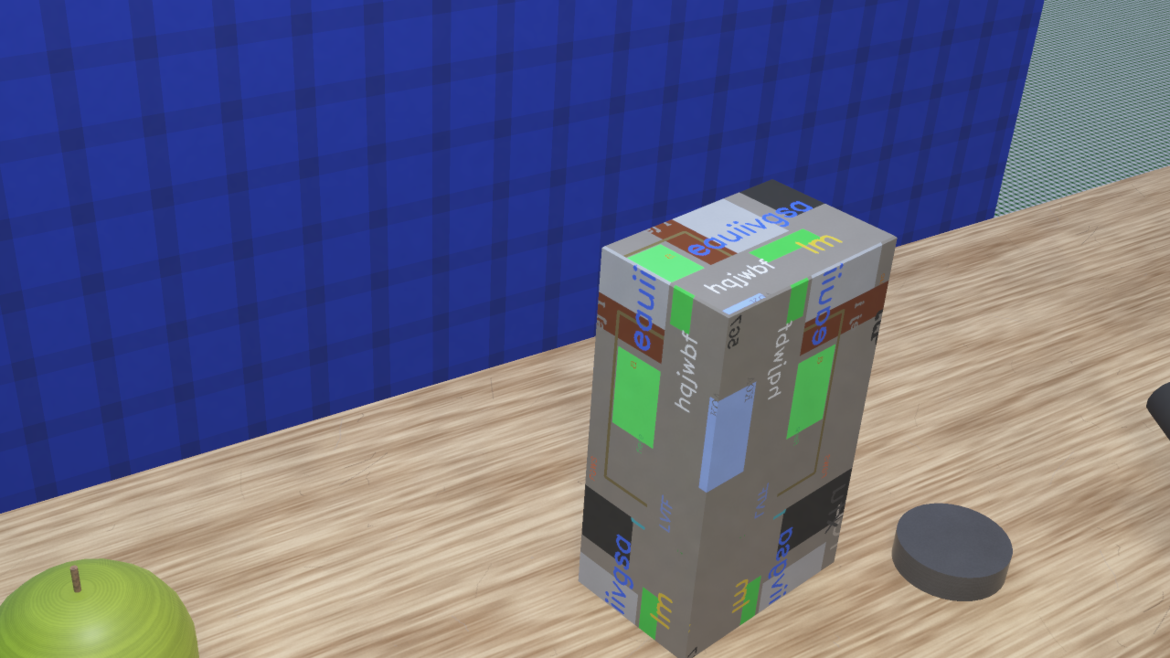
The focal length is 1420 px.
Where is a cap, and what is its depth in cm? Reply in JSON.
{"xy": [951, 552], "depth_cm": 61.4}
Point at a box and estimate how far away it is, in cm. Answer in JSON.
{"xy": [727, 408], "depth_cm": 50.5}
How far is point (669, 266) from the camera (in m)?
0.508
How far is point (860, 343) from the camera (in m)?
0.554
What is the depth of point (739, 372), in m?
0.501
